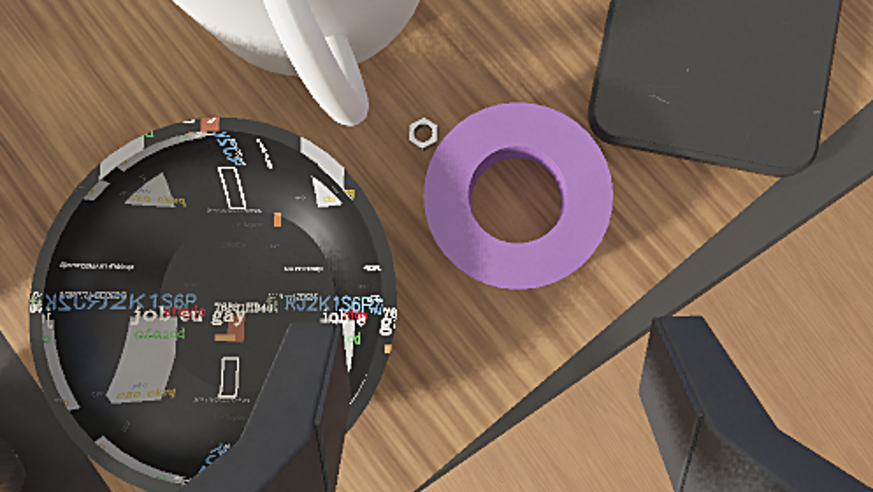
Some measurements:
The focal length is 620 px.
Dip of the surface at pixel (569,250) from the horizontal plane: 0°
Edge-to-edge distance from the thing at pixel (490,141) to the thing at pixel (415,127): 0.2 inches
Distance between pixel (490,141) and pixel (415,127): 1.3 inches
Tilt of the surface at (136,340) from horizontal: 39°
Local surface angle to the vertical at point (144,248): 51°
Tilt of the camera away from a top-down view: 7°
